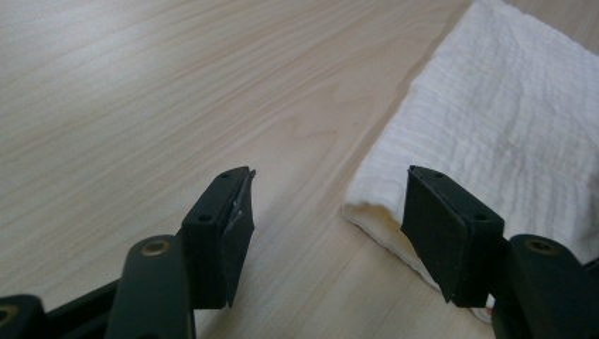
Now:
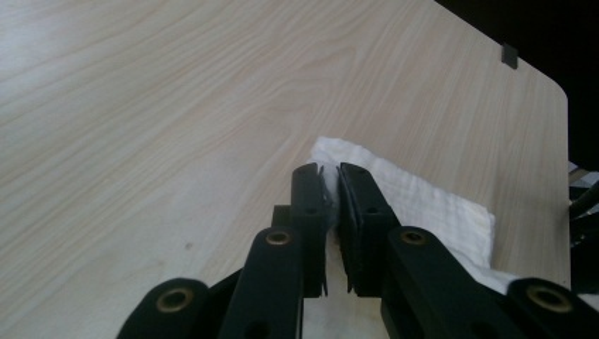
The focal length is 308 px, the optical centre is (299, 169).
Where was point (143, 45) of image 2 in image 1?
out of view
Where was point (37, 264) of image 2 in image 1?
[244, 115]
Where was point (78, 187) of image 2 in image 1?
[265, 70]
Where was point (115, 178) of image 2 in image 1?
[291, 68]
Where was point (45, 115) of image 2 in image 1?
[237, 20]
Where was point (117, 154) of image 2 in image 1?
[291, 52]
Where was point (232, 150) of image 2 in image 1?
[380, 63]
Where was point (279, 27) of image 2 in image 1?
out of view
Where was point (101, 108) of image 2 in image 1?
[274, 20]
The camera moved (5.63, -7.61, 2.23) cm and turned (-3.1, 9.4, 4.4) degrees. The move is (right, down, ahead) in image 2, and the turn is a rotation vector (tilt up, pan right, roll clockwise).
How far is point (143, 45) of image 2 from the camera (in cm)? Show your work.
Match in image 1: out of view, so can't triangulate
Depth by eye ~ 21.0 cm
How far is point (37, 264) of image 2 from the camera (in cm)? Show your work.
Match in image 1: (244, 115)
Lens distortion: small
With the camera's turn undone = (244, 115) rotated by (3.1, -9.4, -4.4) degrees = (184, 101)
Parallax in y = 101 - 264 = -163 px
Pixels from centre = 101 - 169 = -68 px
Depth = (focal length * move down - pixels from centre * move ahead) / parallax = (308 * (-7.61) - (-68) * 2.23) / (-163) = (-2343.88 - (-151.64)) / (-163) = -2192.24 / (-163) = 13.4 cm
